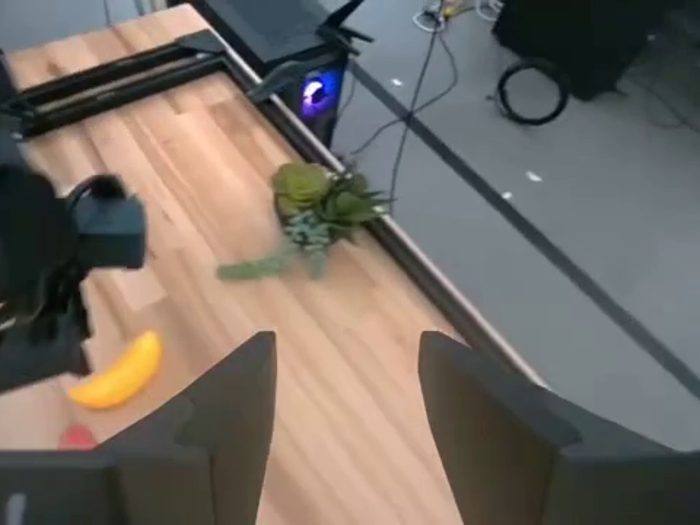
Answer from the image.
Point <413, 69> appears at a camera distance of 223.9 cm.
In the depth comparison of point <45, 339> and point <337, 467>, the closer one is point <45, 339>.
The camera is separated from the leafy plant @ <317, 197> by 52.5 cm.
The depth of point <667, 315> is 174.4 cm.
